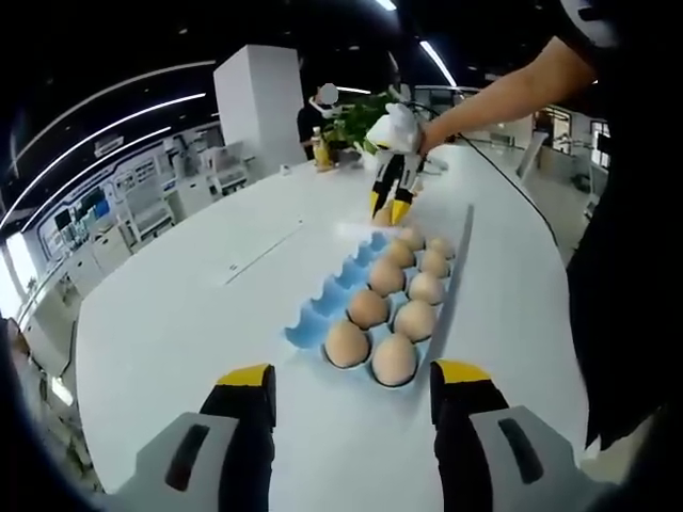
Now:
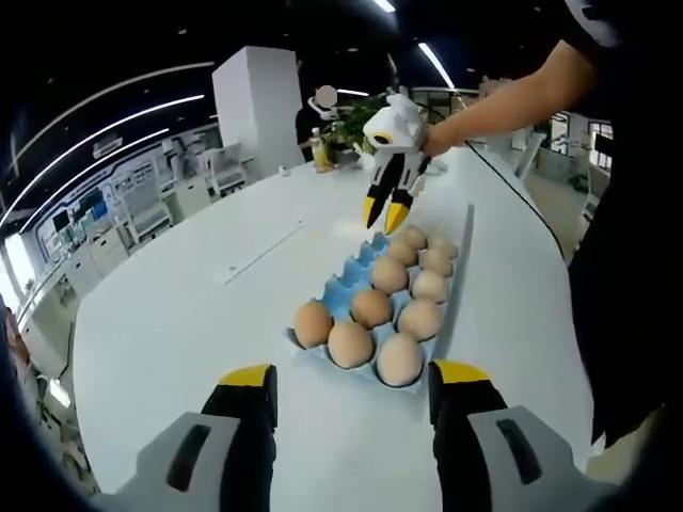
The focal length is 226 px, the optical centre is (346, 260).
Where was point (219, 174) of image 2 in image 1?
[220, 172]
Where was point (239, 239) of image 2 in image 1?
[231, 246]
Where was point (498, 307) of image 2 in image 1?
[482, 328]
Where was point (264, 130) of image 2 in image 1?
[265, 128]
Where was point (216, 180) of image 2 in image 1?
[217, 179]
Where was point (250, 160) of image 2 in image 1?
[252, 158]
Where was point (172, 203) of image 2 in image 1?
[174, 201]
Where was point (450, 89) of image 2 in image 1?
[452, 87]
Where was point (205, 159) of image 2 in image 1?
[207, 157]
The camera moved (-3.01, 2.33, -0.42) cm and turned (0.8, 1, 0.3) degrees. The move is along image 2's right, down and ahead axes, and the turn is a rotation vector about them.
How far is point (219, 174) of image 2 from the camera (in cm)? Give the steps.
In image 1: (220, 172)
Lens distortion: too large to triangulate
Depth by eye ≈ 219.2 cm
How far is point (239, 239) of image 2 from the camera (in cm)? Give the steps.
In image 1: (231, 246)
Lens distortion: too large to triangulate
Depth by eye ≈ 47.3 cm
